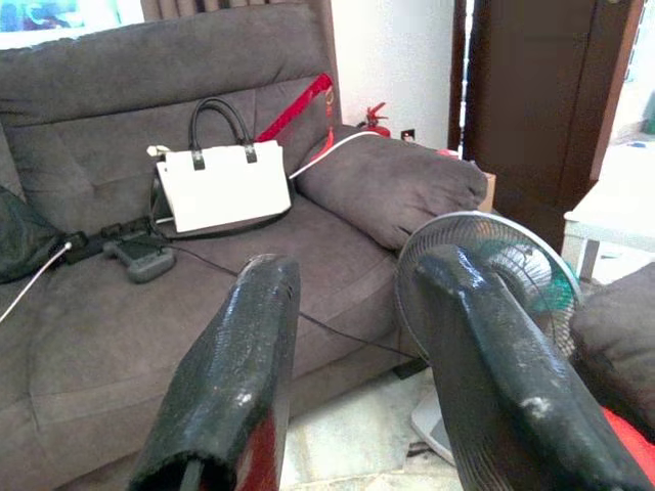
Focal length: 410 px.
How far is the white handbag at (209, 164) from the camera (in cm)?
94.1
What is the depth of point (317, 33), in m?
1.189
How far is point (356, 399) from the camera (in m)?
1.024
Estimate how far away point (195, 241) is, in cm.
88.4
